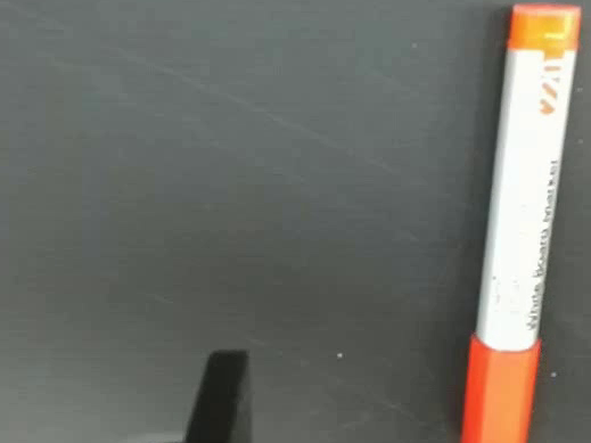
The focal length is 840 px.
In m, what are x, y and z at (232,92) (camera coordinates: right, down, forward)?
(-0.017, -0.034, 0.230)

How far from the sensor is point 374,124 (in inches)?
9.03

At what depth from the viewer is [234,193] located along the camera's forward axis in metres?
0.239

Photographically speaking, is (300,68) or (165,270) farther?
(165,270)

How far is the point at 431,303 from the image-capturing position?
0.804 feet

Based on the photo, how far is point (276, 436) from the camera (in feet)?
0.869

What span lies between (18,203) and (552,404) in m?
0.171

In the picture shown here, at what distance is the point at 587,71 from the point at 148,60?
11.6 cm

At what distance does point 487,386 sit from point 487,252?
0.039m

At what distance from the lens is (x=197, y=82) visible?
230mm

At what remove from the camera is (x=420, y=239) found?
0.784 feet

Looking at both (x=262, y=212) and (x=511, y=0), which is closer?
(x=511, y=0)

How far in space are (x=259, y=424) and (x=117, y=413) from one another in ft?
0.151

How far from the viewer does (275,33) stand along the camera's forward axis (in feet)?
0.735

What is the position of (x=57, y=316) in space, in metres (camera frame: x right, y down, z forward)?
(-0.073, 0.029, 0.257)

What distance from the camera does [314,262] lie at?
24.4 cm

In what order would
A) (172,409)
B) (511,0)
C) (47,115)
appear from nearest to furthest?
(511,0), (47,115), (172,409)
